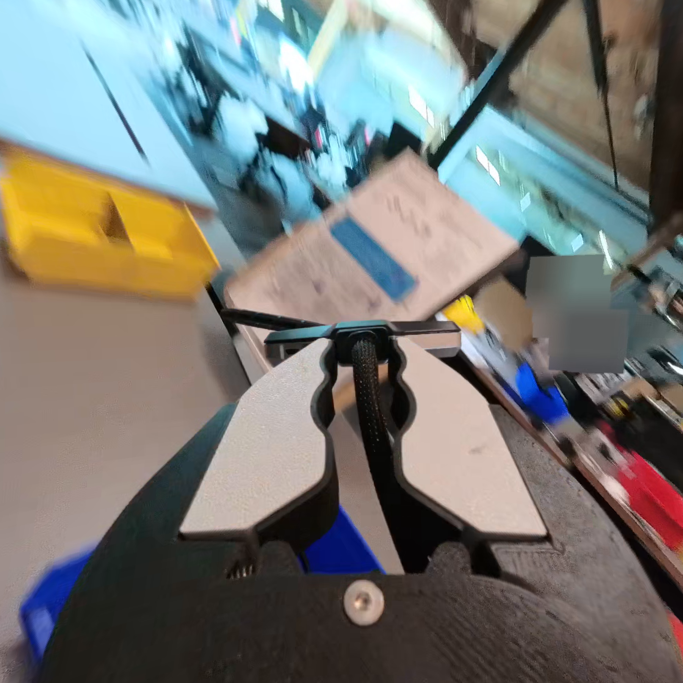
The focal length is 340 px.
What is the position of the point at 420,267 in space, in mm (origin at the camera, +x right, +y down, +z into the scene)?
(135, -120, 568)

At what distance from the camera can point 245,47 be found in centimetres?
445.9

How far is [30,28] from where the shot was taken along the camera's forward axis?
1.330 meters

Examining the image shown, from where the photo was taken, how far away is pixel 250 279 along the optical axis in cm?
66.4

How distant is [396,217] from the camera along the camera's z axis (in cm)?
61.9

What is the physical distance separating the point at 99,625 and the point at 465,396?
0.088 m

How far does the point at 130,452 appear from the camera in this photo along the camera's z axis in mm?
463

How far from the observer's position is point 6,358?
1.546 feet

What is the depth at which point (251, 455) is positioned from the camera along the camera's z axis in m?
0.078

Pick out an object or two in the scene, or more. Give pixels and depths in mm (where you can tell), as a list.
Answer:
- braided hdmi cable (372, 421)
- flat grey switch (427, 337): 154 mm

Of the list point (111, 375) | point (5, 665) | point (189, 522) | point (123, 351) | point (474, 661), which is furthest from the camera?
point (123, 351)

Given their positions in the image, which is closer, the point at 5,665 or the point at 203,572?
the point at 203,572

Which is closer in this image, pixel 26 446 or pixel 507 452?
pixel 507 452

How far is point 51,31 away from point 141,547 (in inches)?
81.52

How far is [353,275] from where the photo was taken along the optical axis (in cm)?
59.7

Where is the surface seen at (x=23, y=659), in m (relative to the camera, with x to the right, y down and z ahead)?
(-0.268, 0.272, 0.291)

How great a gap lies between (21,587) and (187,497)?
41.6 cm

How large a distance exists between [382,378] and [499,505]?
475mm
